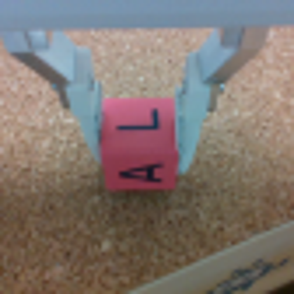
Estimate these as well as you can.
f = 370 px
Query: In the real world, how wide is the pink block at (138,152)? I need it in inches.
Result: 1.3in.
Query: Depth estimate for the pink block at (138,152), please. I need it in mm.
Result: 170mm.
